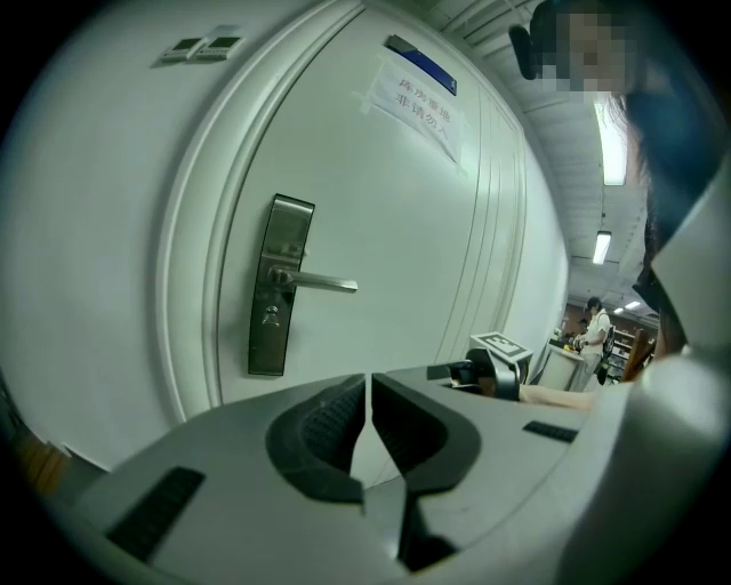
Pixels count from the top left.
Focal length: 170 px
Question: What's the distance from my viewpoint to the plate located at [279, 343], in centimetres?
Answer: 28.5 cm

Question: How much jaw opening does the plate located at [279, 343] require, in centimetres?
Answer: 6.8 cm

